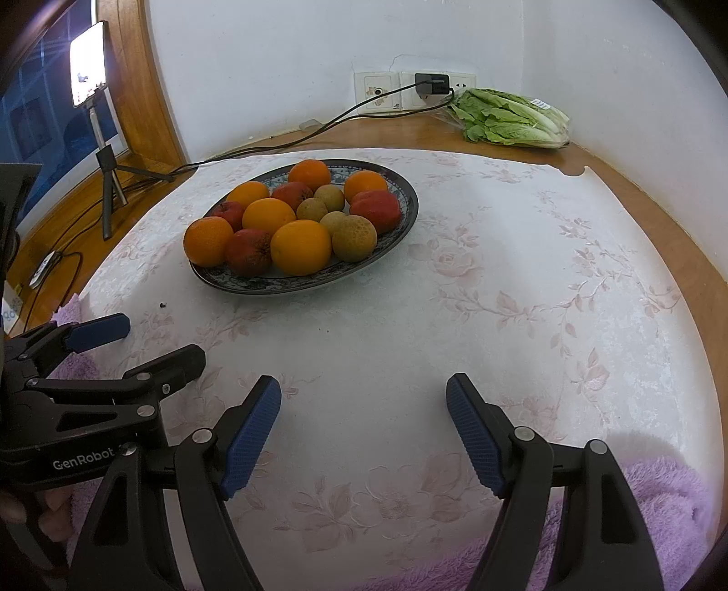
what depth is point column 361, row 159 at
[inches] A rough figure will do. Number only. 12
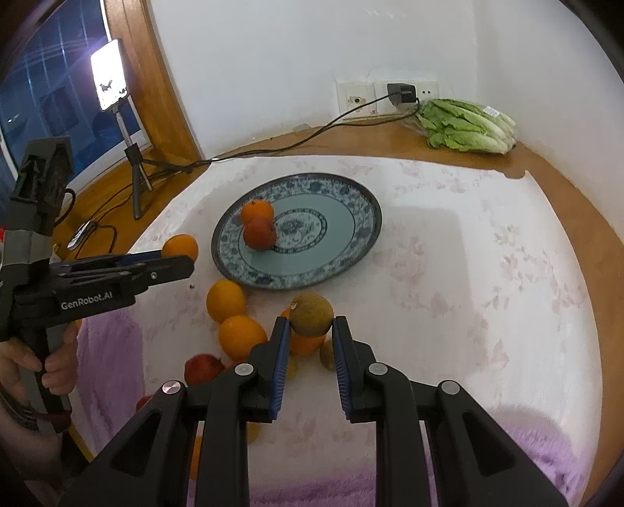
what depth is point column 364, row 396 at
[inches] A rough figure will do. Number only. 3
